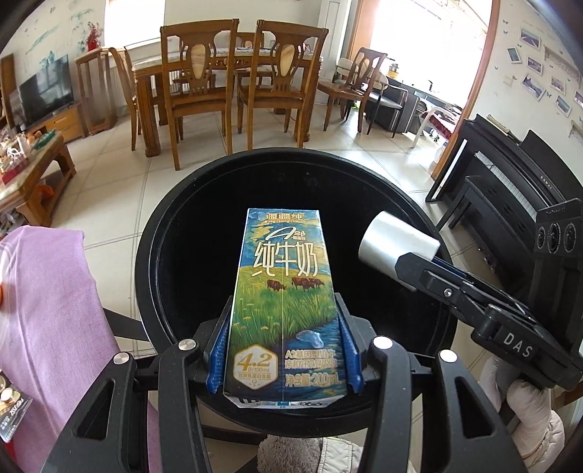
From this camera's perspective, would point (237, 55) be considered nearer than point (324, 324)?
No

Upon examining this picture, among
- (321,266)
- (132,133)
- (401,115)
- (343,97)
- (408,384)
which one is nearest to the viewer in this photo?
(408,384)

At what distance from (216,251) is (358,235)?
0.187m

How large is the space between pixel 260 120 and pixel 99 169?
66.58 inches

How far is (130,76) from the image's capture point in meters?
1.241

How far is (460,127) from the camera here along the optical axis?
117.1 centimetres

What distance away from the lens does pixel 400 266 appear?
0.147 metres

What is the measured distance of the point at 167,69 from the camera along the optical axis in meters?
0.956

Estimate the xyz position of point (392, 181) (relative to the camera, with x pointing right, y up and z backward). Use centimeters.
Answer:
(89.9, 49.5, -187.5)

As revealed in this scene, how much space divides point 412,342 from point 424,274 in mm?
86

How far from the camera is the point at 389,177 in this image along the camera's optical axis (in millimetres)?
1916

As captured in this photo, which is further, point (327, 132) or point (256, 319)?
point (327, 132)

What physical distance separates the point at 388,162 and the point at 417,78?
8.511 feet

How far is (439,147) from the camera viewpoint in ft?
9.606

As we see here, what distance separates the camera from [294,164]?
0.277 metres

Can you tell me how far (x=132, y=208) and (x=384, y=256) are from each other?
1.495m

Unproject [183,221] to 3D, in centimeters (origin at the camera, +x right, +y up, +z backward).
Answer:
(-9.9, 1.4, -19.5)

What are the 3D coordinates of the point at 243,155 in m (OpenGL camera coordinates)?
(-0.054, 0.092, -0.243)

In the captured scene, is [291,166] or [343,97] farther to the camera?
[343,97]

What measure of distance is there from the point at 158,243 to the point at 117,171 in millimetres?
1876

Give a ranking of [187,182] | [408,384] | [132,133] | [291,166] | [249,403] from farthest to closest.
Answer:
1. [132,133]
2. [291,166]
3. [187,182]
4. [249,403]
5. [408,384]

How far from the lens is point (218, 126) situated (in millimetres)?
2021

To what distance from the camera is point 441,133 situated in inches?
83.37
